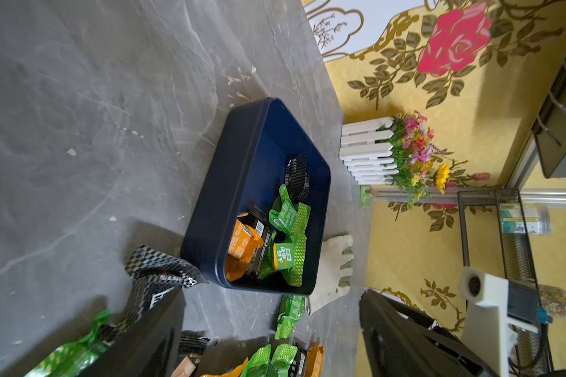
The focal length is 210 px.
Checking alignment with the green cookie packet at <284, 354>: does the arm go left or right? Easy: right.
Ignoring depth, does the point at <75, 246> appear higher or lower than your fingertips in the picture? The point at <75, 246> is higher in the picture.
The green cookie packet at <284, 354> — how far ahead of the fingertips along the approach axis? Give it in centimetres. Close to 11.3 cm.
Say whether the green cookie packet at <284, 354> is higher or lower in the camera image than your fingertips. In the camera image, the green cookie packet at <284, 354> appears lower than the fingertips.
